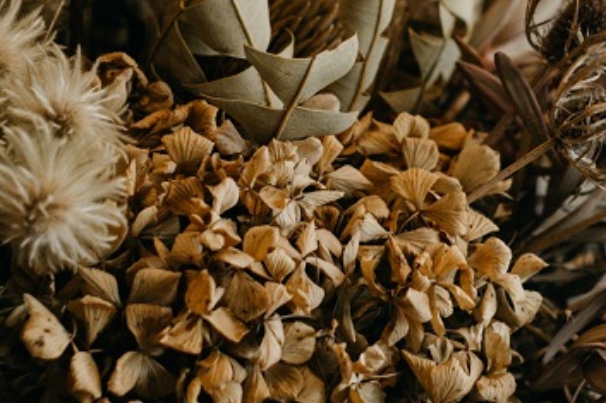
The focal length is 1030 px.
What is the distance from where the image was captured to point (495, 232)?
1.38 ft

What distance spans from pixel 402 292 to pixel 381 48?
11cm

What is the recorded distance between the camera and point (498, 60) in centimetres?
39

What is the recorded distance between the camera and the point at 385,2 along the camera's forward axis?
402mm

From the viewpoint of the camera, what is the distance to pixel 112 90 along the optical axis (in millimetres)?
392

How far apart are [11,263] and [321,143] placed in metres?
0.13

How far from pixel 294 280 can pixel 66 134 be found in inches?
3.7

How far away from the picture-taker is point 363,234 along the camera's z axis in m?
0.37

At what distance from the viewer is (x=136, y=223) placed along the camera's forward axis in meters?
0.37

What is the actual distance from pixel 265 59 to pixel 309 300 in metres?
0.10

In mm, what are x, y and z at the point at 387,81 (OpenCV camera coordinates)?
(38, -54, 457)

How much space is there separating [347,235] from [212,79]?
4.3 inches

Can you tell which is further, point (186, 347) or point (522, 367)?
point (522, 367)

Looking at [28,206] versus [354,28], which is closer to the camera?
[28,206]

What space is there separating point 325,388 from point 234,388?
0.12ft

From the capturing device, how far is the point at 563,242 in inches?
17.4

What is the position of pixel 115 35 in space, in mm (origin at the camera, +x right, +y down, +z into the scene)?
(-87, -78, 494)

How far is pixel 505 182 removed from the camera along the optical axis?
0.40 meters

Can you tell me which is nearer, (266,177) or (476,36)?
(266,177)

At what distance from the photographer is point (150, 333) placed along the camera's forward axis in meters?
0.36

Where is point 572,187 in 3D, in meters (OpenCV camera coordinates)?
(0.11, -0.01, 0.42)
